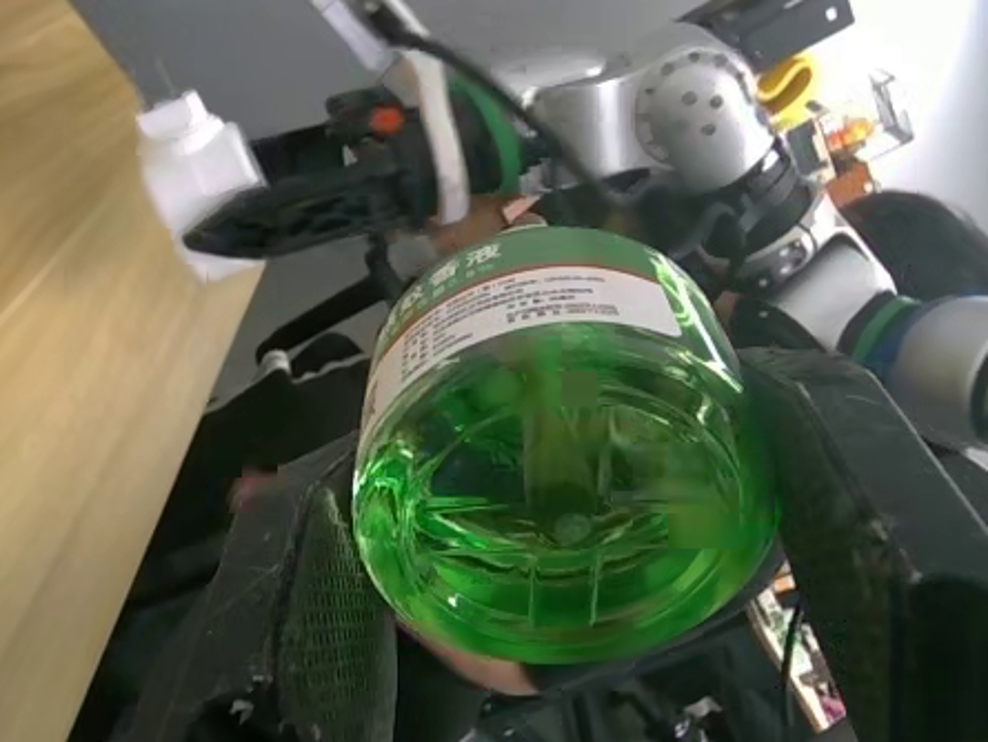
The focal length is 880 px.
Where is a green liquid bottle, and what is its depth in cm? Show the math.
Position in the image: (562, 492)
Endpoints: (484, 243), (609, 658)
Apparent size = √((609 - 484)² + (658 - 243)²) = 433 px
Actual size ≈ 4.8 cm
Distance = focal length · actual size / apparent size = 880 · 4.8 / 433 = 9.8 cm
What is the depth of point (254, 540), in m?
0.078
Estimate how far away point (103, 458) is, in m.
0.360
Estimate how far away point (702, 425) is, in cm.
8.5
